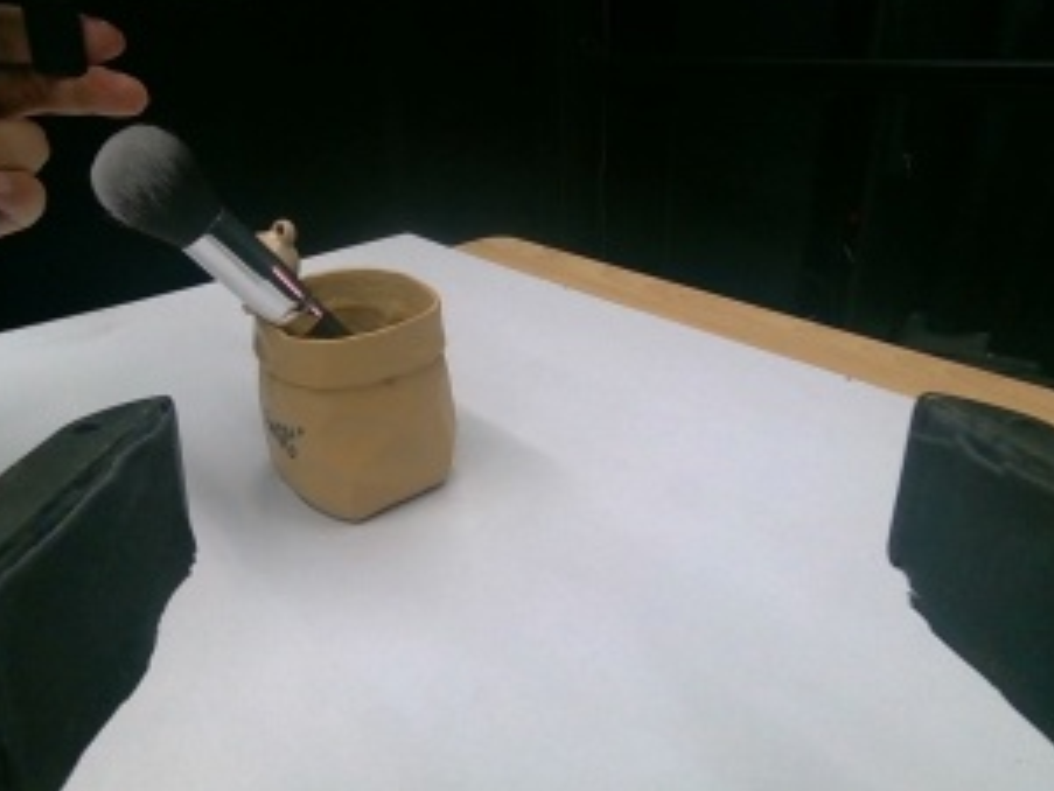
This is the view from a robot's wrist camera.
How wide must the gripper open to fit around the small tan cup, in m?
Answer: 0.070 m
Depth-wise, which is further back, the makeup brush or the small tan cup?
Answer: the small tan cup
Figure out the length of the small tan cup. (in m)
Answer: 0.104 m
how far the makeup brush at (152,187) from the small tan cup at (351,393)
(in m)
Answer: 0.093 m
